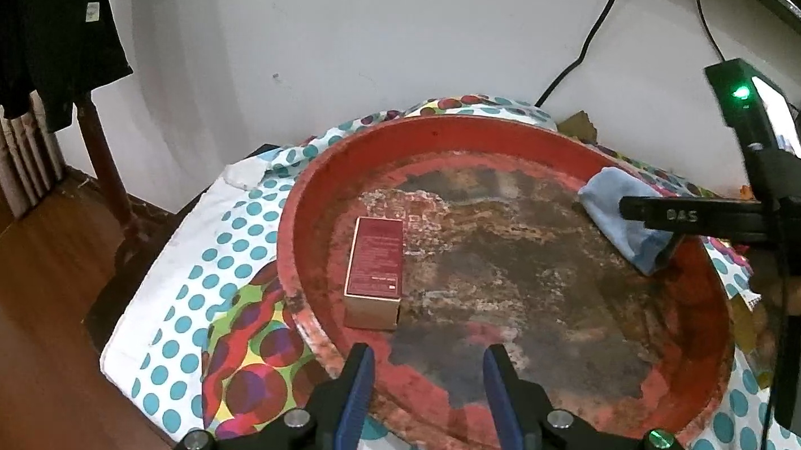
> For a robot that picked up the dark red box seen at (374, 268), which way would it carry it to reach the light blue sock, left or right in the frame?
right
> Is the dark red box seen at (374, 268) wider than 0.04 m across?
no
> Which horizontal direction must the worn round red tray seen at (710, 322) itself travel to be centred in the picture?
left
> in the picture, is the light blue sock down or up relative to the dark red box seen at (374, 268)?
up
